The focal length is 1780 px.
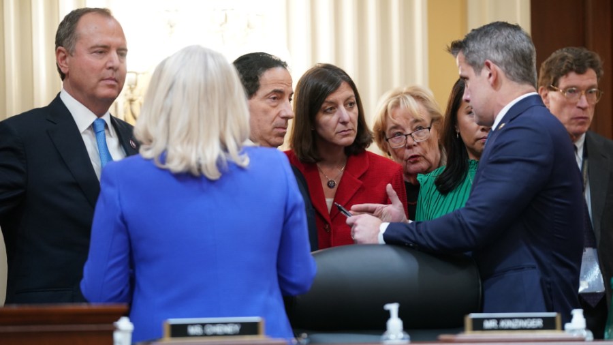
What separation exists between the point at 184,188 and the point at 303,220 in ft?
1.23

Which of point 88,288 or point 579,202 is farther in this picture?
point 579,202

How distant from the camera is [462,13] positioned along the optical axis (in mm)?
10453

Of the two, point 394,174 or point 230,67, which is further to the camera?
point 394,174

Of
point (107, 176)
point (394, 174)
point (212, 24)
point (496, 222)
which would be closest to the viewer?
point (107, 176)

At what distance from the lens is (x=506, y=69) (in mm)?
5442

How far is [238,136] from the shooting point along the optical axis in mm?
4223

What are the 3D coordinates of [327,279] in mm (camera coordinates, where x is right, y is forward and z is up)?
(54, 4599, -277)

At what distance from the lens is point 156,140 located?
4173mm

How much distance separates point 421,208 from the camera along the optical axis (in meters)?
6.66

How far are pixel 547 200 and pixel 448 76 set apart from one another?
529 centimetres

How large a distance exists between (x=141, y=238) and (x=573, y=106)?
4.31 metres

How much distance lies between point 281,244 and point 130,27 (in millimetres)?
5060

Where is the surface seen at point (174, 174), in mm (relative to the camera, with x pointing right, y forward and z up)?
(-309, 4150, -4)

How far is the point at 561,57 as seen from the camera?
834cm

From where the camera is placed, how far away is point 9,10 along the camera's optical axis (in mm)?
9453

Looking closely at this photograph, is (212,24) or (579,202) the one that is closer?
(579,202)

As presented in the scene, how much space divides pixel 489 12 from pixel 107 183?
6.14 metres

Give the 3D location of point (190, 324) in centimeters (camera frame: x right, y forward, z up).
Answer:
(-22, 338, -29)

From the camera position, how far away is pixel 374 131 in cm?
811

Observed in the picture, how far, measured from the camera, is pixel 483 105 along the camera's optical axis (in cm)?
547

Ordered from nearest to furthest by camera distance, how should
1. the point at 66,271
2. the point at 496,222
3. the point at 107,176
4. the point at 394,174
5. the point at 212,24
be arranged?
the point at 107,176
the point at 496,222
the point at 66,271
the point at 394,174
the point at 212,24

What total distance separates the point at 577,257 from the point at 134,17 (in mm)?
4599
